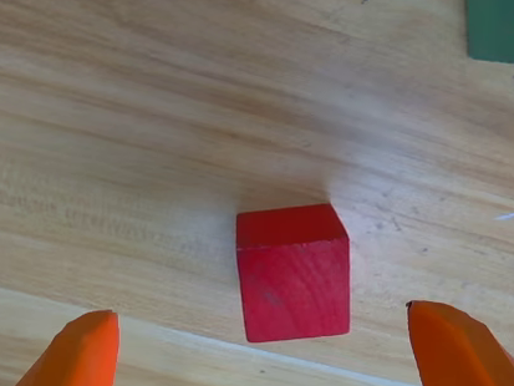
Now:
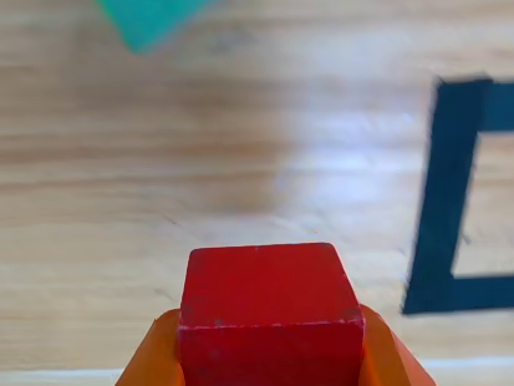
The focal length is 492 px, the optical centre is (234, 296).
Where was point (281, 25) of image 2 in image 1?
out of view
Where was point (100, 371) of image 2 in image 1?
[248, 349]
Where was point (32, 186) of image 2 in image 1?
[285, 149]
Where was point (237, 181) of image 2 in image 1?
[475, 206]
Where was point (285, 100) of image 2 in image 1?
out of view
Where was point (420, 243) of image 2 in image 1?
out of view
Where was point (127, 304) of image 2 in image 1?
hidden
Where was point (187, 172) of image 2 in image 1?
[436, 184]
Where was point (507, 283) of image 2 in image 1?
out of view
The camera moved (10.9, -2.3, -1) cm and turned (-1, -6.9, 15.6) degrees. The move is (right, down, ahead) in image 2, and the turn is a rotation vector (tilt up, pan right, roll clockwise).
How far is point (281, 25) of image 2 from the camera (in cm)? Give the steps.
Match in image 1: out of view, so can't triangulate
Estimated depth ≈ 17.2 cm
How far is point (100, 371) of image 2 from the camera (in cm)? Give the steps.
Match in image 1: (248, 349)
Lens distortion: small
Without the rotation = (248, 349) rotated by (1, 6.9, -15.6) degrees = (320, 327)
Shift in x = 320 − 100 = 220 px
Pixels from centre = 320 − 234 = 86 px
Depth = (focal length × move right − pixels from centre × move ahead) ÷ shift = (492 × 10.9 − 86 × (-1)) ÷ 220 = (5362.8 − (-86)) ÷ 220 = 5448.8 ÷ 220 = 24.8 cm
